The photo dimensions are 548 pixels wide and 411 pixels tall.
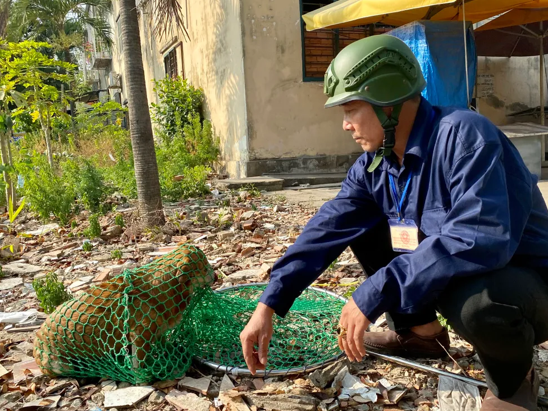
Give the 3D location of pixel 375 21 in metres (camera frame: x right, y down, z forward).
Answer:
(1.53, -2.76, 7.25)

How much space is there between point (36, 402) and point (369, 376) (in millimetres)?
1479

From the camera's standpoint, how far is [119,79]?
2075 centimetres

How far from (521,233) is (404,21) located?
680cm

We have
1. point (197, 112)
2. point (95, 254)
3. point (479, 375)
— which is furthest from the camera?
point (197, 112)

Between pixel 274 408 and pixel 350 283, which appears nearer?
pixel 274 408

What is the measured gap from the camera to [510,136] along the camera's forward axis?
6606mm

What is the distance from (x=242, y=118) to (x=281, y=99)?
0.73 m

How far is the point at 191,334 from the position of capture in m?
2.38

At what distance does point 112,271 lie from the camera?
3365mm

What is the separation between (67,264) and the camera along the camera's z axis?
434 cm

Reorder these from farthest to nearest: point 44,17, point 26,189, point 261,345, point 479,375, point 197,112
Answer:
point 44,17, point 197,112, point 26,189, point 479,375, point 261,345

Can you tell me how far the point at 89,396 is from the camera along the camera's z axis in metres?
2.17

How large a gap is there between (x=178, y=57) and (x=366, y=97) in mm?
10219

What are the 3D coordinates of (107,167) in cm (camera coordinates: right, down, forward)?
(-313, -71, 916)

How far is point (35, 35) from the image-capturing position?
24.2 m

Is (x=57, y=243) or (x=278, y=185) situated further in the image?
(x=278, y=185)

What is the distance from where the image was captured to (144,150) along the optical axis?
4959 mm

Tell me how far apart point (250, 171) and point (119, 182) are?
6.98 feet

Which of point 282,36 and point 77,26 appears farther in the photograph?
point 77,26

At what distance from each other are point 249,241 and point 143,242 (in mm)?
1066

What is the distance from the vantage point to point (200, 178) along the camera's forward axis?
7096 millimetres

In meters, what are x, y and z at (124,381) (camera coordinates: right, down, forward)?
(-0.69, 0.82, 2.25)
